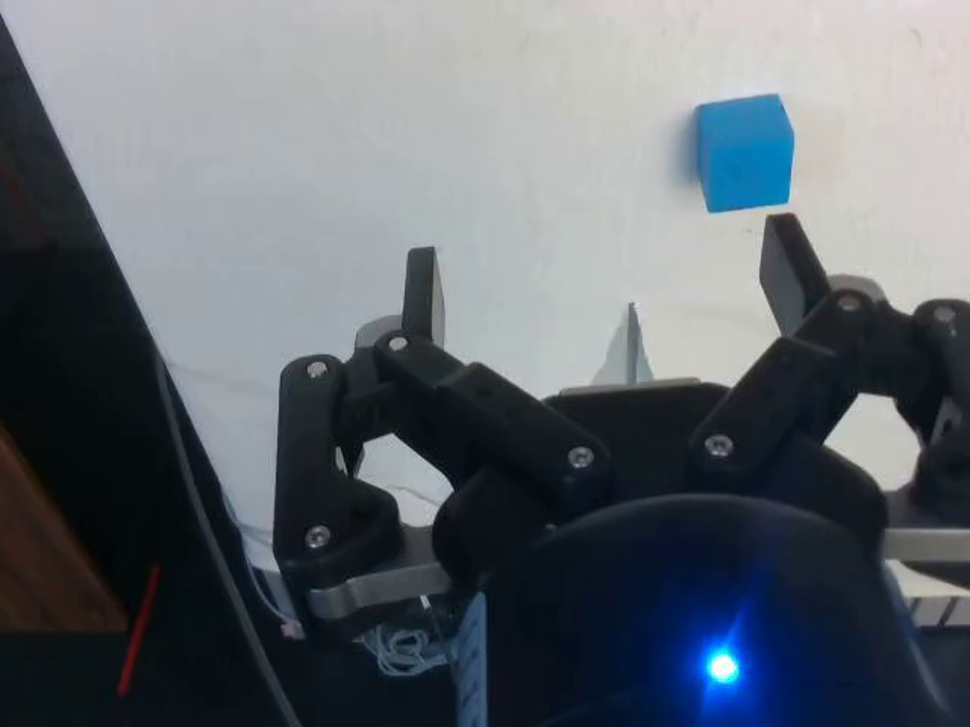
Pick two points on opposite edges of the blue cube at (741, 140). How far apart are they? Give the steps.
True size ≈ 6.7 cm
Endpoints: (736, 99), (751, 207)
Size in the image = √((751 − 736)² + (207 − 99)²) = 109 px
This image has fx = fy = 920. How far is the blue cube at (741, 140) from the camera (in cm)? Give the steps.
Distance from the camera = focal length × true size ÷ size in the image = 920 × 6.7 ÷ 109 = 56.6 cm
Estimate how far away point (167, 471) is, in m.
1.290
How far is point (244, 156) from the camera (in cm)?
61.2
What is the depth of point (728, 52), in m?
0.553
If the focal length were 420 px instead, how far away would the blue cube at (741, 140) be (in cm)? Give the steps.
Distance from the camera = focal length × true size ÷ size in the image = 420 × 6.7 ÷ 109 = 25.8 cm
